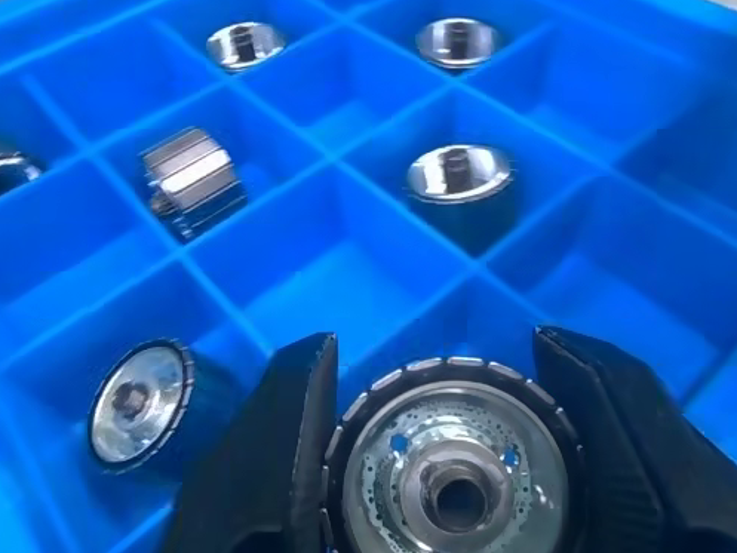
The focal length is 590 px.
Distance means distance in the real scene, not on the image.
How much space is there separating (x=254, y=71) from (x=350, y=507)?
0.581 ft

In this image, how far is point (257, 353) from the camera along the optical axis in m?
0.15

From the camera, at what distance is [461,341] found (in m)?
0.17

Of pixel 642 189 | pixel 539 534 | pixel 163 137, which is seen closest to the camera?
pixel 539 534

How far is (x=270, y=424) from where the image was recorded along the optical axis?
0.07m

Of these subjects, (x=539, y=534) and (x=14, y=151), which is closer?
(x=539, y=534)

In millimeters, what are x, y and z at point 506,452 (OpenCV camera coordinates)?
(18, 23, 76)

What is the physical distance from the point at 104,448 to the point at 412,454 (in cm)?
9.5

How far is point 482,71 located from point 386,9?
0.198ft

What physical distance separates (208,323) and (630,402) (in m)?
0.14

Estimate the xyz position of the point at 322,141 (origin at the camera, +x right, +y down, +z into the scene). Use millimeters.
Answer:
(-18, -52, 229)

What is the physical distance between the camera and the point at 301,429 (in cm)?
6.7

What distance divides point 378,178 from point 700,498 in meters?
0.15

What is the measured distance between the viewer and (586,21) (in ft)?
0.68

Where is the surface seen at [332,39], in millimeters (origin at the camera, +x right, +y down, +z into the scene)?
(-14, -92, 228)

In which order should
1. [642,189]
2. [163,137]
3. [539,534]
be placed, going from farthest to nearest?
[163,137]
[642,189]
[539,534]

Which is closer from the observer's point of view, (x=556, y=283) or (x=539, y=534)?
(x=539, y=534)

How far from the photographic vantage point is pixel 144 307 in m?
0.16

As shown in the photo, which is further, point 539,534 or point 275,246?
point 275,246

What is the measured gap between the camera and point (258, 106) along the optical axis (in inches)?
7.88

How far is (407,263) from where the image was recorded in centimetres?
17.6

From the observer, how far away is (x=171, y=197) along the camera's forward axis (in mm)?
186

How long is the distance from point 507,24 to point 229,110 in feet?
0.37
